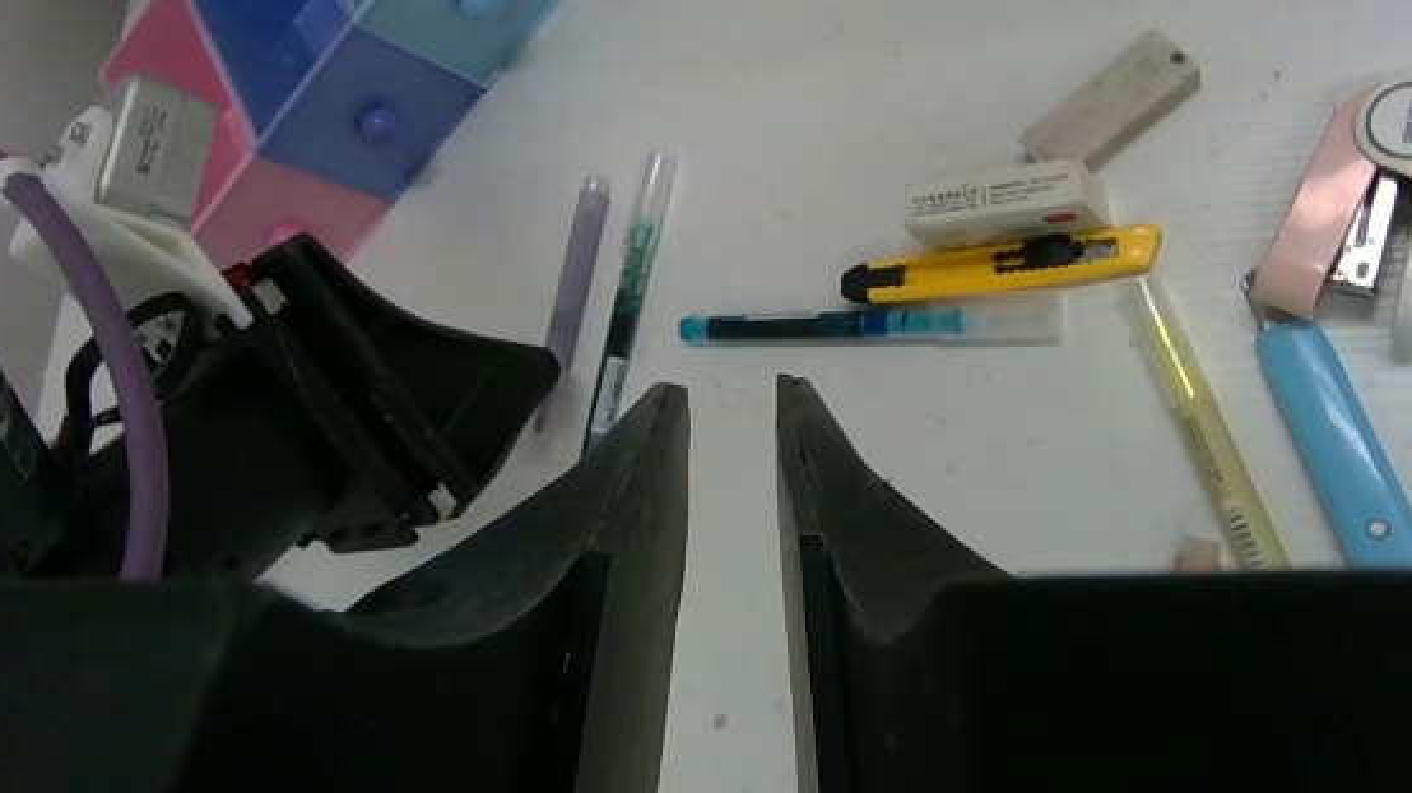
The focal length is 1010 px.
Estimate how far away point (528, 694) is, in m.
0.07
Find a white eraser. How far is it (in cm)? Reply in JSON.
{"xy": [1030, 200], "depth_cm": 29.4}
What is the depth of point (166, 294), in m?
0.27
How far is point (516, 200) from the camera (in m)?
0.45
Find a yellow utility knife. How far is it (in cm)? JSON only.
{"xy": [1104, 253], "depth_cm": 30.2}
